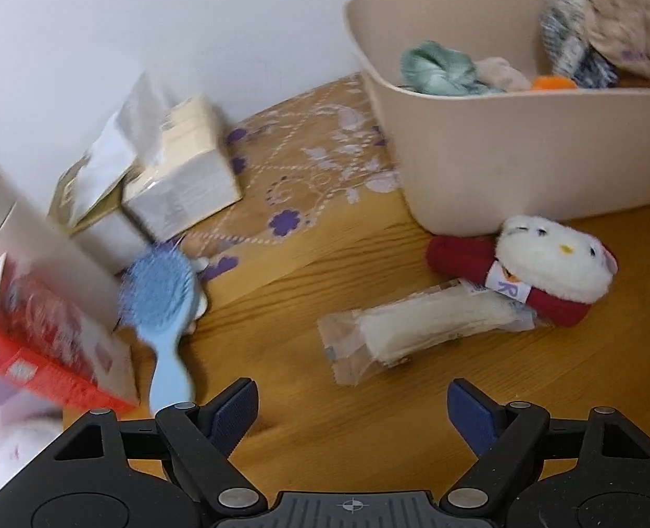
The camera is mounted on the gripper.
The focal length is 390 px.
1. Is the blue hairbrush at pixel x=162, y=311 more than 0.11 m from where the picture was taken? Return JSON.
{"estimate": true}
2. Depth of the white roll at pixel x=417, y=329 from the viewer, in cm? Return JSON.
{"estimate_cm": 18.8}
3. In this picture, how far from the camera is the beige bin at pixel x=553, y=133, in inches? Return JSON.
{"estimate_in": 6.0}
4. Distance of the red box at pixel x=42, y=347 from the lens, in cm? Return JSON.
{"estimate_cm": 15.9}
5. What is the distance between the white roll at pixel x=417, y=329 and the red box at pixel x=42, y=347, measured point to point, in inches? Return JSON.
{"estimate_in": 7.7}
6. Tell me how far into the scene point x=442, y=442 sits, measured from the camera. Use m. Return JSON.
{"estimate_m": 0.167}
